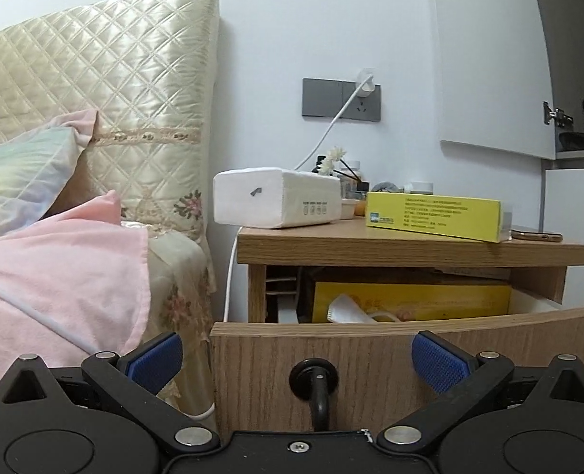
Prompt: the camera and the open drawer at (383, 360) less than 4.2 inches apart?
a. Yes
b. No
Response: b. No

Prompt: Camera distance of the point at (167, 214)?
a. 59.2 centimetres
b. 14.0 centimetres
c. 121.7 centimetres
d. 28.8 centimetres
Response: a. 59.2 centimetres

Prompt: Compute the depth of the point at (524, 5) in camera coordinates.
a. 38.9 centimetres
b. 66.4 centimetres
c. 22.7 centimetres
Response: b. 66.4 centimetres

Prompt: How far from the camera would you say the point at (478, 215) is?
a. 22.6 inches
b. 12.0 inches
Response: b. 12.0 inches

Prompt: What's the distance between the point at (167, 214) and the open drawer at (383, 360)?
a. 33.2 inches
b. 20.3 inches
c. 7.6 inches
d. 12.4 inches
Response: b. 20.3 inches

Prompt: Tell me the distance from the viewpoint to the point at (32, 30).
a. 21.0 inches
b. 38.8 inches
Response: a. 21.0 inches

